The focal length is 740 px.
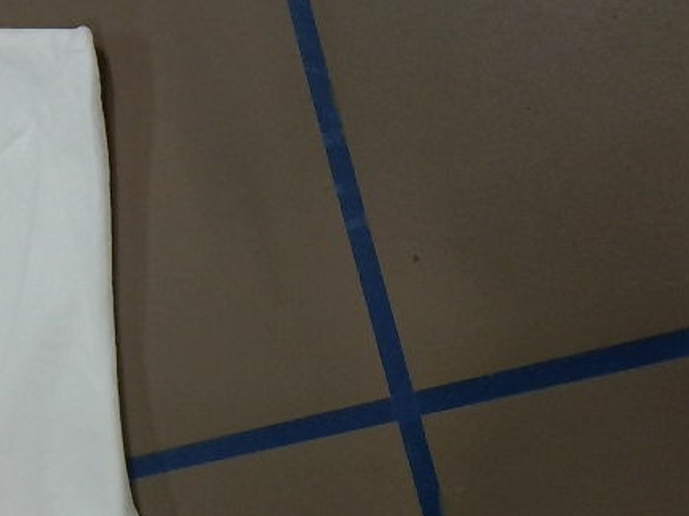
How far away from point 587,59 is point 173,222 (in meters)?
0.191

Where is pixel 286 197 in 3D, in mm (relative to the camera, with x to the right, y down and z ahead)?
(-25, -26, 321)

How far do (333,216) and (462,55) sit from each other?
0.085m

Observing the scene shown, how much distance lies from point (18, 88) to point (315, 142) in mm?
161

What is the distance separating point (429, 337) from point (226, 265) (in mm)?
97

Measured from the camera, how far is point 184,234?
338 millimetres

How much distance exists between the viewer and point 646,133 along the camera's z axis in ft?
0.896

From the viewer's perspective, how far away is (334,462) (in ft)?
1.032

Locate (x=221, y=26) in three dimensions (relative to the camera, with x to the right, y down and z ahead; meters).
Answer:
(-0.055, -0.104, 0.331)

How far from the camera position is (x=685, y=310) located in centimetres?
26.9

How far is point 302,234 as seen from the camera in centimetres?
31.9

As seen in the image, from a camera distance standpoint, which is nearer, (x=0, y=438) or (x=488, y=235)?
(x=488, y=235)

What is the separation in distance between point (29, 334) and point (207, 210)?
11.2 cm

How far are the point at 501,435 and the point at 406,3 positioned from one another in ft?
0.587

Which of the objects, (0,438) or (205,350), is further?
(0,438)

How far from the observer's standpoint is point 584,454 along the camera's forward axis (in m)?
0.281

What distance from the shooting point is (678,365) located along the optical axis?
0.887 feet

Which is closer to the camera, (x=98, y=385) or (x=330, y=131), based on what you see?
(x=330, y=131)

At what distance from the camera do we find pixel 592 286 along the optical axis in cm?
28.0

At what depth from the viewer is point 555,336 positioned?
11.20 inches

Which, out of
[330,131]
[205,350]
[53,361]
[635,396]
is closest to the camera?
[635,396]

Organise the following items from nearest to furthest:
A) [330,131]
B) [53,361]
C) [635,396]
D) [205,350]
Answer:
[635,396], [330,131], [205,350], [53,361]

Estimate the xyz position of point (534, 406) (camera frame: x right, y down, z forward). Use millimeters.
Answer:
(74, 58, 287)
